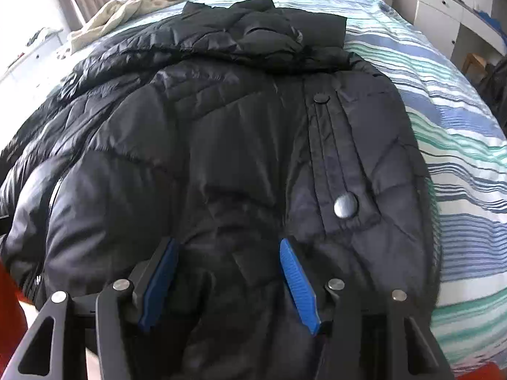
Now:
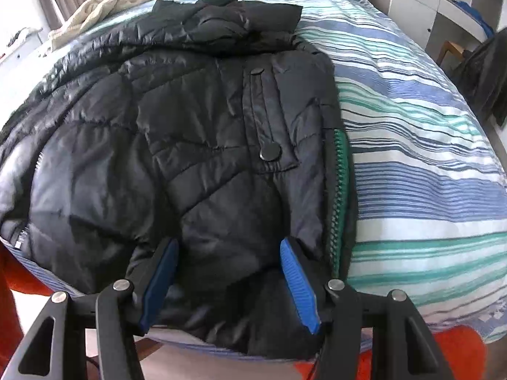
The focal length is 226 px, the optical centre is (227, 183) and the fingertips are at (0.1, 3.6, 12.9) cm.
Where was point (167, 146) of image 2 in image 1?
[230, 208]
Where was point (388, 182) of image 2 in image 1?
[459, 239]
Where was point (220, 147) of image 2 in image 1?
[291, 210]
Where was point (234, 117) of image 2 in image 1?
[301, 163]
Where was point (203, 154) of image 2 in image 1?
[273, 222]
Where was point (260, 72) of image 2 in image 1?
[326, 100]
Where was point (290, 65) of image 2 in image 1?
[358, 92]
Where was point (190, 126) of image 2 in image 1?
[257, 180]
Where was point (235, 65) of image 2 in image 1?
[295, 88]
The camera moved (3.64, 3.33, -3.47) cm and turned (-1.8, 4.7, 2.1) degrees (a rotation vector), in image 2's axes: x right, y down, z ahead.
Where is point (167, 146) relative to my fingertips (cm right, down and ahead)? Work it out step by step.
Same point in image 1: (230, 208)
Lens distortion: small
Without the rotation = (230, 208) rotated by (1.8, -4.7, -2.1) degrees = (212, 201)
Disparity in y = 201 − 146 = 55 px
Pixels from centre = 201 − 183 = 18 px
Depth = (focal length × move down − pixels from centre × move ahead) / disparity = (226 × 3.33 − 18 × (-3.47)) / 55 = (752.58 − (-62.46)) / 55 = 815.04 / 55 = 14.8 cm
Right of the camera ≈ -4.1 cm
Down from the camera ≈ -2.5 cm
From the fingertips = (right, down, depth) − fingertips = (-4.1, -2.5, 14.8) − (0.1, 3.6, 12.9) = (-4.2, -6.1, 1.9) cm
Would closing now pinch that exact spot? no
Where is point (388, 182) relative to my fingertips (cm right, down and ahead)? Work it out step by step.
Same point in image 1: (459, 239)
Lens distortion: too large to triangulate
Depth ≈ 14.7 cm
Right of the camera ≈ 12.9 cm
Down from the camera ≈ -0.1 cm
From the fingertips = (right, down, depth) − fingertips = (12.9, -0.1, 14.7) − (0.1, 3.6, 12.9) = (12.8, -3.7, 1.8) cm
Would closing now pinch that exact spot? no
